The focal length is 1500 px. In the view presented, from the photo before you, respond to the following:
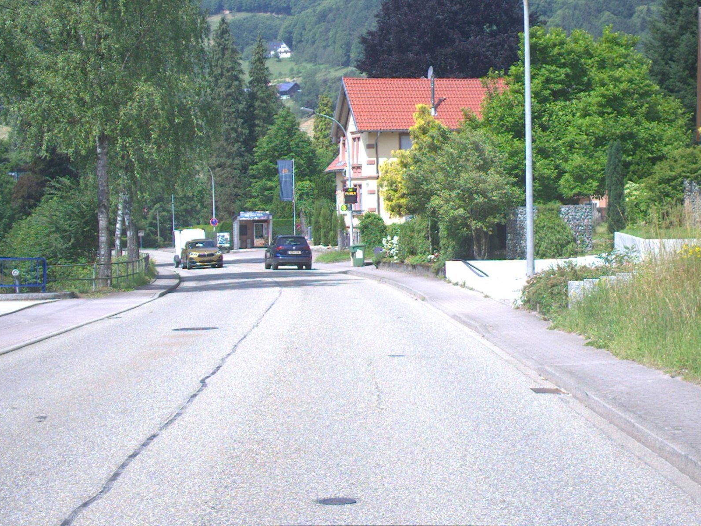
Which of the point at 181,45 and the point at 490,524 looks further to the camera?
the point at 181,45

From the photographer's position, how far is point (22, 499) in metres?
9.05

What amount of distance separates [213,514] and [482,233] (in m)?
39.4

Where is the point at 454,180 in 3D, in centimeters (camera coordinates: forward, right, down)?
(4673, 324, -256)

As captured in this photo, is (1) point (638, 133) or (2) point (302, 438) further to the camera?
(1) point (638, 133)

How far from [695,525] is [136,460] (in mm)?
4087

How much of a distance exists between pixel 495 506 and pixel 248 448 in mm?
2868

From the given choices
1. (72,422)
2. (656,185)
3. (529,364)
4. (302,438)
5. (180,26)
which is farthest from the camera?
(656,185)

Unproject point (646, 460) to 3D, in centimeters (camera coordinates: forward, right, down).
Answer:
(1047, 207, 137)

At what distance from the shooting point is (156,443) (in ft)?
37.1

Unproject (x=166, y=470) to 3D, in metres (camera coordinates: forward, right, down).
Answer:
(10.00, -1.22, 1.37)

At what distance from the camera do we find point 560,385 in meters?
15.5

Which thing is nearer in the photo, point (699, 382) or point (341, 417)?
point (341, 417)

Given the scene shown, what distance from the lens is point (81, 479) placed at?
31.7 feet

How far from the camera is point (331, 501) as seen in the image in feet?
28.9

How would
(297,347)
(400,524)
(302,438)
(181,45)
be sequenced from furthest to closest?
1. (181,45)
2. (297,347)
3. (302,438)
4. (400,524)

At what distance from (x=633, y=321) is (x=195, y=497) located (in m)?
11.6

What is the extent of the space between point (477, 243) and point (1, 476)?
3955 centimetres

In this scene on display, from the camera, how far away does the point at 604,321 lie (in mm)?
21283

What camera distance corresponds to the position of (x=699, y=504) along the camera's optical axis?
865 centimetres

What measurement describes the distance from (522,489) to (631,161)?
127 feet

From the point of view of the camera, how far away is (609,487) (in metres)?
9.21

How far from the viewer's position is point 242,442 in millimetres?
11253
